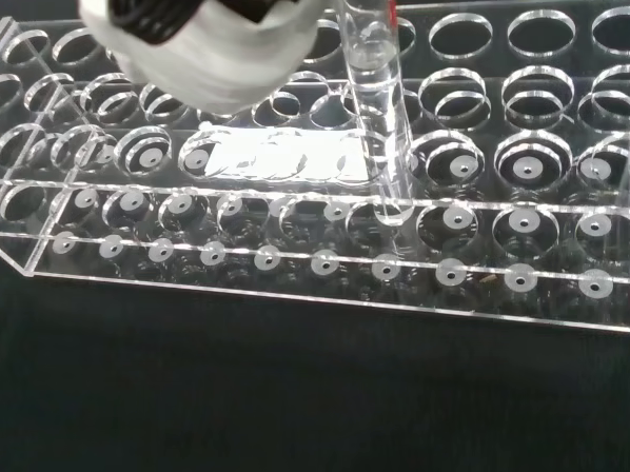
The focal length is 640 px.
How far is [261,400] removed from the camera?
22.6 cm

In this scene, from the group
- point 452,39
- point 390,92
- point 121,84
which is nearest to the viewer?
point 390,92

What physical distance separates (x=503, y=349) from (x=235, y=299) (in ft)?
0.33

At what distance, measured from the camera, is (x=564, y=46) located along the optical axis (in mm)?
192

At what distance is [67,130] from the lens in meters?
0.24

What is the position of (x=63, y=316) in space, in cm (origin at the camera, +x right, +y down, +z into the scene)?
(-10.2, 3.3, 26.3)

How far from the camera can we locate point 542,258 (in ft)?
0.69

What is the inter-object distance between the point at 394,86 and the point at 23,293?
0.596 feet

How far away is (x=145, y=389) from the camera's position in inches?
9.36

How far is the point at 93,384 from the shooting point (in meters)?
0.24

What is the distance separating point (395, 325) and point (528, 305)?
0.05m

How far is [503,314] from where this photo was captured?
22.4 centimetres

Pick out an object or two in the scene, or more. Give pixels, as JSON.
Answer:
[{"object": "rack", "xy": [318, 175]}]

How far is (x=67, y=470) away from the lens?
8.94 inches

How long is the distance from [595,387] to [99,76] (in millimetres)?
201

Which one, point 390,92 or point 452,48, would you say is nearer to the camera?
point 390,92

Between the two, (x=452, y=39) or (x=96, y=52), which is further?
(x=96, y=52)

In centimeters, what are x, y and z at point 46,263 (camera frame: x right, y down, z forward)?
(-11.6, 1.2, 27.9)
